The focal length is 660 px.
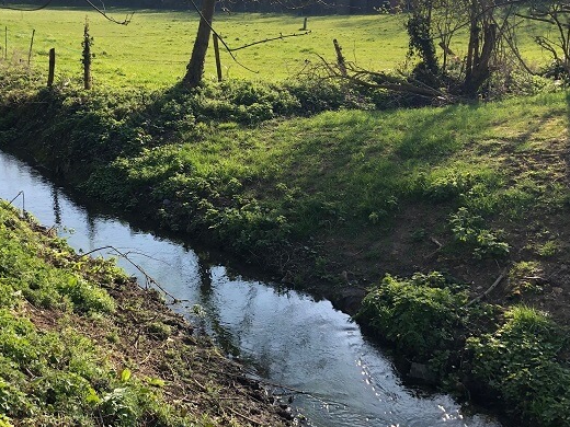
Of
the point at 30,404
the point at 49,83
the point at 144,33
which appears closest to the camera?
the point at 30,404

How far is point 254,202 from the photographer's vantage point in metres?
14.0

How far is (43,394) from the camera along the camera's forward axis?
5.95 m

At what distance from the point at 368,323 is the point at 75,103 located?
43.0 feet

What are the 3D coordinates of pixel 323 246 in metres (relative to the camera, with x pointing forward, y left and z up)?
(12.54, -0.72, -0.62)

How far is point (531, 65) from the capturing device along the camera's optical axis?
26544mm

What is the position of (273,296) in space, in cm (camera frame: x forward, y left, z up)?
(1156, 21, -143)

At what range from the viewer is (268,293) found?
1162cm

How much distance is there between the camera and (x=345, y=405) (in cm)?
861

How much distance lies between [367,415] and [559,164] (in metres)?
7.12

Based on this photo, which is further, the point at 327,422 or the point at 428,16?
the point at 428,16

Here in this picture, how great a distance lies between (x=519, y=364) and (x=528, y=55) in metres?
25.2

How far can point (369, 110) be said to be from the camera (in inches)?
806

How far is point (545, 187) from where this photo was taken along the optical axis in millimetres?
12303

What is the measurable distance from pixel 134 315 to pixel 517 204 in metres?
7.00

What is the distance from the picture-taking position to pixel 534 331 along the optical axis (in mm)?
9423

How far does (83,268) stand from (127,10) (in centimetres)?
6075

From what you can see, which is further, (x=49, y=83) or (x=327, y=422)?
(x=49, y=83)

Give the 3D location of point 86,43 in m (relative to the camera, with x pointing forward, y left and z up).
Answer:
(21.68, 6.81, 5.84)

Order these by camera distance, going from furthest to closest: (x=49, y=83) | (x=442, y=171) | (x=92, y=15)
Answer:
(x=92, y=15) > (x=49, y=83) > (x=442, y=171)

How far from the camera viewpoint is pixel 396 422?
27.5ft

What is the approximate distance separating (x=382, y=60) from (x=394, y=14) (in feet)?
15.6
